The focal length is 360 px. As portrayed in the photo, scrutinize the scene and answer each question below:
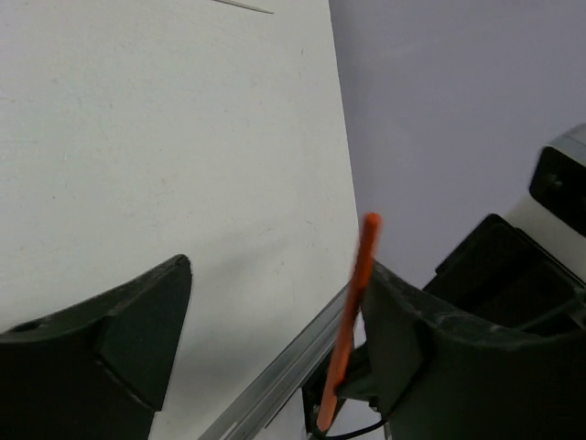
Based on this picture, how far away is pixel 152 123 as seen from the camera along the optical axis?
0.297m

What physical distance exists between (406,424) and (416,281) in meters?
0.729

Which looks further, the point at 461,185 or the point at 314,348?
the point at 461,185

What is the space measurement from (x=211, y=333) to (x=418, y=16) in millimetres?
685

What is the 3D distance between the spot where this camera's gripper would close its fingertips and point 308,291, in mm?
396

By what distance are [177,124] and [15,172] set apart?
5.65 inches

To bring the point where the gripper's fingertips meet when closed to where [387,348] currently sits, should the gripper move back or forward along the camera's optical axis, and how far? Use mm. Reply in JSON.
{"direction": "back", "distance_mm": 44}

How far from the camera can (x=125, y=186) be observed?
0.891 feet

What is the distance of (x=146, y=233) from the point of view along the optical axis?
286 millimetres

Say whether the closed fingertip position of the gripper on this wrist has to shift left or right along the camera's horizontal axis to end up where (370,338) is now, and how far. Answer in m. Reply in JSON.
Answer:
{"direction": "right", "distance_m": 0.035}

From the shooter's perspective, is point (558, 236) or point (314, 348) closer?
point (558, 236)

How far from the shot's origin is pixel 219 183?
369mm

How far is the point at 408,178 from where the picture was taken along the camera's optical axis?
2.432 feet

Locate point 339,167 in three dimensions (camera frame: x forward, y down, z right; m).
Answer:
(0.683, -0.107, 0.101)

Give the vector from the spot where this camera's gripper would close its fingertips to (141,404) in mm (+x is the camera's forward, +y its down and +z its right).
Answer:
(-48, 35, -36)

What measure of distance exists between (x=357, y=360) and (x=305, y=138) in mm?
428

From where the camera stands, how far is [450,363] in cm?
6.4

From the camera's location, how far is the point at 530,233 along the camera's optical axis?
0.195 metres

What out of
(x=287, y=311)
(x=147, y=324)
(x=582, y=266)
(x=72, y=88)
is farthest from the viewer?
(x=287, y=311)

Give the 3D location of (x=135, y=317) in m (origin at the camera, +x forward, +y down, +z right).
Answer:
(0.097, 0.026, -0.041)

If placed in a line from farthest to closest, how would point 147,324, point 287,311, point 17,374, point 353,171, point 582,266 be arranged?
point 353,171
point 287,311
point 582,266
point 147,324
point 17,374

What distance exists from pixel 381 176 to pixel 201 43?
506 millimetres

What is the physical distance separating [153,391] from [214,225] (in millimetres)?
256

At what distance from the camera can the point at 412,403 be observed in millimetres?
85

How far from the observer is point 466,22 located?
0.648 meters

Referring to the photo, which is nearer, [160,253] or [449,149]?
[160,253]

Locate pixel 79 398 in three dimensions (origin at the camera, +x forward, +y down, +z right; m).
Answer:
(0.072, 0.035, -0.042)
